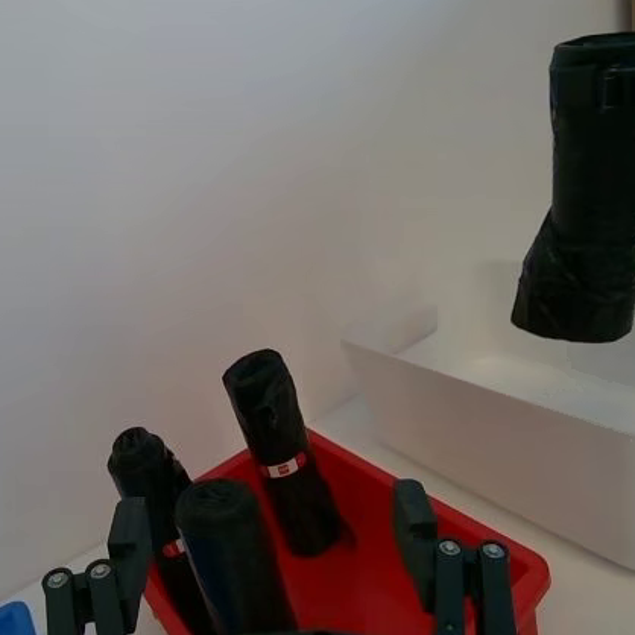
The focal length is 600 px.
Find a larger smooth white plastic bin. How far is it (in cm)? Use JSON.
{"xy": [596, 441], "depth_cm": 33.2}
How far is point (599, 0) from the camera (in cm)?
73.1
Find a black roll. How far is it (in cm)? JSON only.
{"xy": [259, 382], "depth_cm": 39.3}
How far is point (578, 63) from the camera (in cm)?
26.1
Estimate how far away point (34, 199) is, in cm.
46.5
